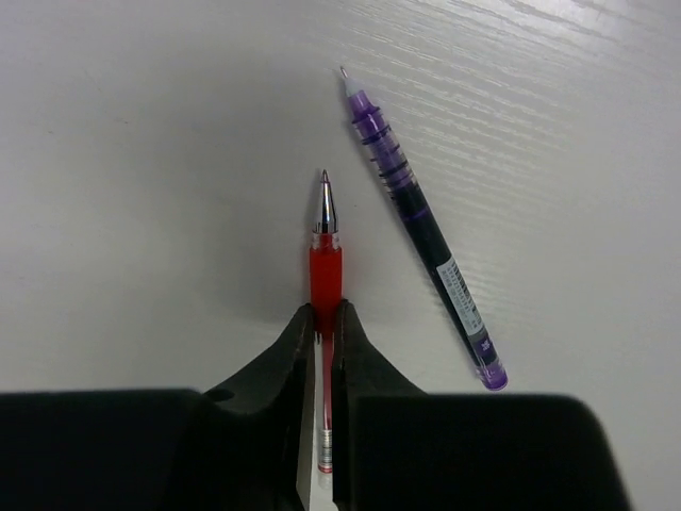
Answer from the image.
Q1. please estimate depth for pixel (x=480, y=22)
A rough figure will do.
A1. Somewhere near 4 in.

Q2. Give me the direct distance from pixel (x=239, y=146) to pixel (x=370, y=29). A rough figure will do.
A2. They're about 2 in apart.

Q3. Quick one: pixel (x=442, y=326) or pixel (x=370, y=29), which is farther out from the camera?
A3. I think pixel (x=442, y=326).

